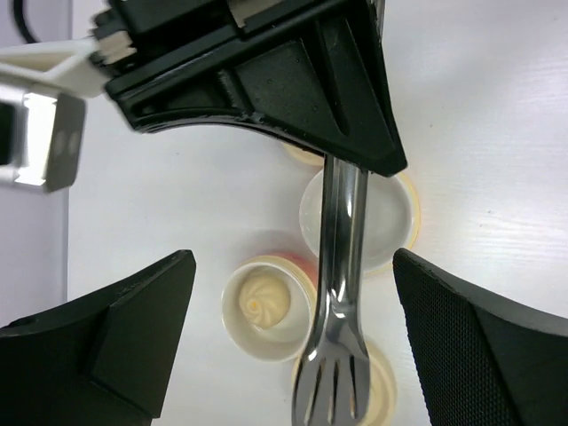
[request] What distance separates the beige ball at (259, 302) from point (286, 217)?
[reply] about 103 mm
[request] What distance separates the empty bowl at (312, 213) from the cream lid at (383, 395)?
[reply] about 203 mm
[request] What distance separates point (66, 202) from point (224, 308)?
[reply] about 364 mm
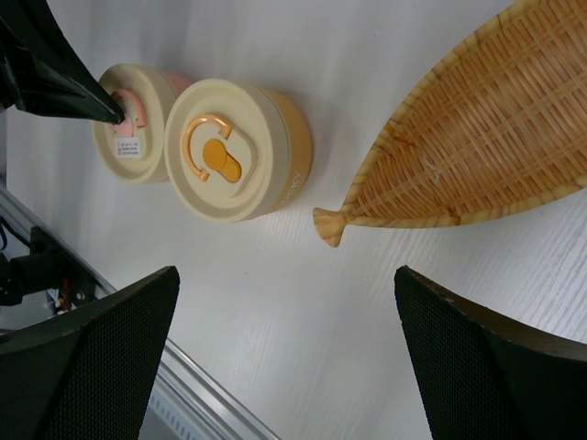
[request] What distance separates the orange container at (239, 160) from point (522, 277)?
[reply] about 217 mm
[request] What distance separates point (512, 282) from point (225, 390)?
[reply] about 336 mm
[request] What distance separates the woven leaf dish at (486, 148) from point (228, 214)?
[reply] about 195 mm
